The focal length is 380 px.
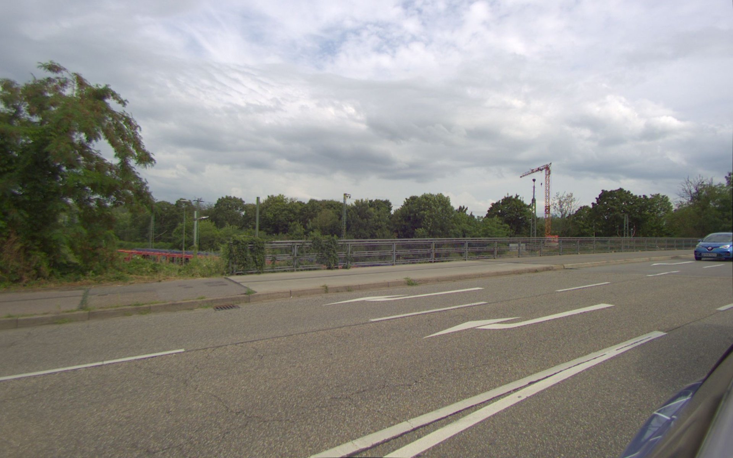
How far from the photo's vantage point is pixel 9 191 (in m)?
9.15

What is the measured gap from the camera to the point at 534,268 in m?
14.9

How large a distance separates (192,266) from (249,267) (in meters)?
1.86

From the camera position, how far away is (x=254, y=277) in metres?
11.2

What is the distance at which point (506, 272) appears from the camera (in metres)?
13.9

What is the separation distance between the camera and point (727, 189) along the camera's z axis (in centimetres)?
5887

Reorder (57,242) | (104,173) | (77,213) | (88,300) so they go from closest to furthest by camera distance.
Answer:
(88,300) → (57,242) → (77,213) → (104,173)

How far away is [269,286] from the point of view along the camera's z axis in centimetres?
966

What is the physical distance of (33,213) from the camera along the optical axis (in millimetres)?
9779

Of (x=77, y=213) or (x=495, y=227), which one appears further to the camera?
(x=495, y=227)

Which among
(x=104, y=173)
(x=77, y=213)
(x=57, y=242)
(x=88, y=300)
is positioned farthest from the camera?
(x=104, y=173)

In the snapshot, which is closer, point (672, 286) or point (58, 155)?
point (58, 155)

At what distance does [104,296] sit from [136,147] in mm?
3793

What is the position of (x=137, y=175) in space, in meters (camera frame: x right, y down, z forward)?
(-6.71, -1.42, 11.35)

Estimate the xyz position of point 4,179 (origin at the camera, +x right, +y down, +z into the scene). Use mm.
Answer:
(-8666, -1058, 9199)

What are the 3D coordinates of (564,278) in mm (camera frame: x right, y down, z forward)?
(6580, 1669, 12316)

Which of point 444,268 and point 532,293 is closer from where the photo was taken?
point 532,293

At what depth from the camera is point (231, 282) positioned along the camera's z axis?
10.2m

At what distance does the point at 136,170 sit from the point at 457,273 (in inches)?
423

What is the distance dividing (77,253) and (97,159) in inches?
106

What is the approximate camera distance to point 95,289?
365 inches

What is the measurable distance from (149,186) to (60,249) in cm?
317

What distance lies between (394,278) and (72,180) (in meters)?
8.74
